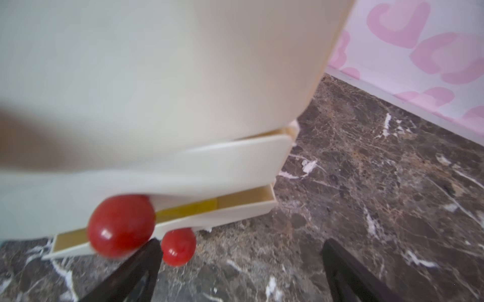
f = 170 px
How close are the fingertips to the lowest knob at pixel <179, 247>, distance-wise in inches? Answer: ~2.8 inches
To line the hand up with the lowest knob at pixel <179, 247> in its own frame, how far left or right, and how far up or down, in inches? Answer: 2.0 inches to the left; 1.6 inches down
